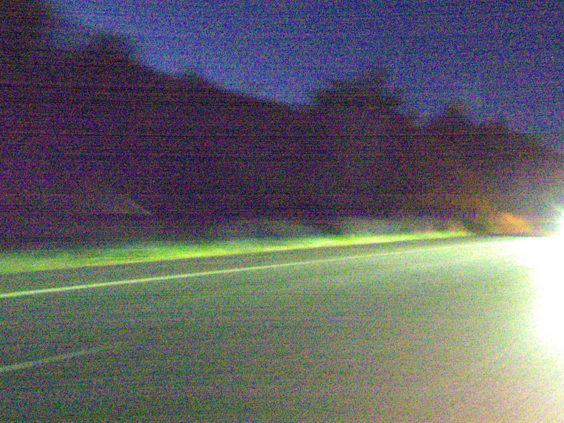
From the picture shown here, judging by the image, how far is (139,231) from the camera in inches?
490

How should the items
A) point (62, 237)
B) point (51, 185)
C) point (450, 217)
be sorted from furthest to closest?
point (450, 217) > point (51, 185) > point (62, 237)

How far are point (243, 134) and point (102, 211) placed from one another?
373 inches

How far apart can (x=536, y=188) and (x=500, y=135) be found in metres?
10.5

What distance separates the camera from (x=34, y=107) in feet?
54.9

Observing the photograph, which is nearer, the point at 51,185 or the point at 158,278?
the point at 158,278

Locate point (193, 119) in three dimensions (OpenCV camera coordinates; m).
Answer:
(-4.32, -4.32, 21.05)

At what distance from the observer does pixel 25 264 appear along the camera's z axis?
10.2 metres

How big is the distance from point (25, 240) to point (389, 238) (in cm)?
1459

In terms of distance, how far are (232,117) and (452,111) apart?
85.4 feet

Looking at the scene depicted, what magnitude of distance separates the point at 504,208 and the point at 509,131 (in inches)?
532

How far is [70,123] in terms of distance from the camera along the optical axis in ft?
56.8

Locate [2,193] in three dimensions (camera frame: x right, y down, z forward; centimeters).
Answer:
(-928, -58, 1423)

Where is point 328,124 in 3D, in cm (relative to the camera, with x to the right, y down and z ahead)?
(285, -509, 2621)

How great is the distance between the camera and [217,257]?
12.8 m

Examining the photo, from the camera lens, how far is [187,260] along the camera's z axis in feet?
39.7

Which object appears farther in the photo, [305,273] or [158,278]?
[305,273]

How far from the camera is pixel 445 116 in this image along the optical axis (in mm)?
42027

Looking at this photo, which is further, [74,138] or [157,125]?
[157,125]

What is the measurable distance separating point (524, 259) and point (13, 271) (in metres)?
13.6

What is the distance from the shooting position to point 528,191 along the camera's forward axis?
47.5m

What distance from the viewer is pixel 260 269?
10.4 m

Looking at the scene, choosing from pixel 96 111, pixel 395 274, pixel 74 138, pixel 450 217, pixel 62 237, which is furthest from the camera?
pixel 450 217
